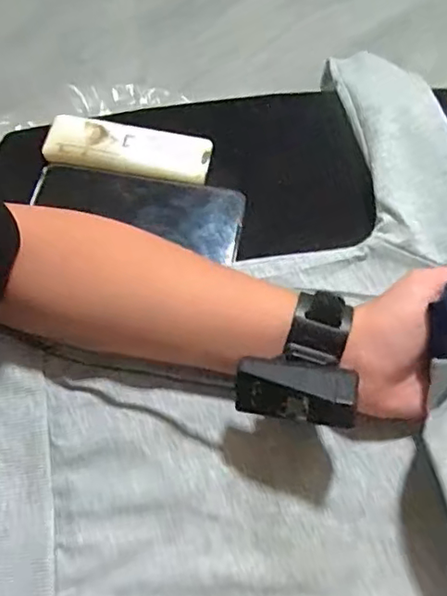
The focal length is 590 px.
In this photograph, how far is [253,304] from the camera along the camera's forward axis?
1.277 ft

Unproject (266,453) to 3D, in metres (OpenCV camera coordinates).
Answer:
(0.028, 0.101, 0.388)

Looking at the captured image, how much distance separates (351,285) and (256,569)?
202 millimetres

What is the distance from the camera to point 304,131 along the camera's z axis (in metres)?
0.525

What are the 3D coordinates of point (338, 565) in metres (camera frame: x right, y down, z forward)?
(0.068, 0.159, 0.358)

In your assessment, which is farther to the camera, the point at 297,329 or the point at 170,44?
the point at 170,44

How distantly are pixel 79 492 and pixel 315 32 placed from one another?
1.656 m

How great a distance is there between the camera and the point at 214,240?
44.8cm

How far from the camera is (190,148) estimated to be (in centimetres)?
47.2

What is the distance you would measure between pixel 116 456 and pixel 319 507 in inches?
5.19

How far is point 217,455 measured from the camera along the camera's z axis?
1.260 feet

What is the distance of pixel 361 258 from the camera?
0.441m

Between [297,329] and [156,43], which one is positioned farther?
[156,43]

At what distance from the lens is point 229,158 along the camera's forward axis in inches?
20.83

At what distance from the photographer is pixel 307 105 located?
0.518m

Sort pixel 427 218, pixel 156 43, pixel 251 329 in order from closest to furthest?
pixel 251 329
pixel 427 218
pixel 156 43

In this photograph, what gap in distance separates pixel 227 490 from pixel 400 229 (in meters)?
0.227

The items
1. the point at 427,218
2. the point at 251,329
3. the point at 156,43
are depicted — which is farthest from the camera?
the point at 156,43

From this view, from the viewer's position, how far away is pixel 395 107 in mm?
487

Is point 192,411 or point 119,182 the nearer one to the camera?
point 192,411

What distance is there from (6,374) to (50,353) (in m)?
0.035

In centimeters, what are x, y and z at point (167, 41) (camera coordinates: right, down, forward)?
(-14.7, -67.7, 152.2)

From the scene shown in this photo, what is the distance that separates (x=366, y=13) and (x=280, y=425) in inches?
64.91
